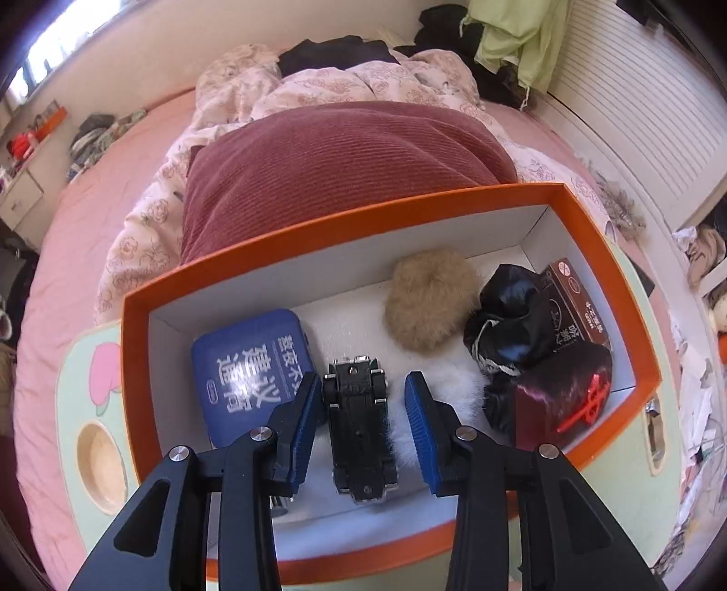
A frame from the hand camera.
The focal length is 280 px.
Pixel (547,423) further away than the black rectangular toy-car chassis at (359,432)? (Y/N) N.
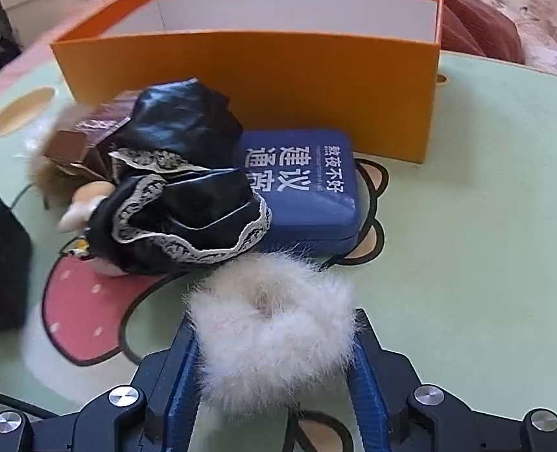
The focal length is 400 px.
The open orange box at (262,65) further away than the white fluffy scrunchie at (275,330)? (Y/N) Y.
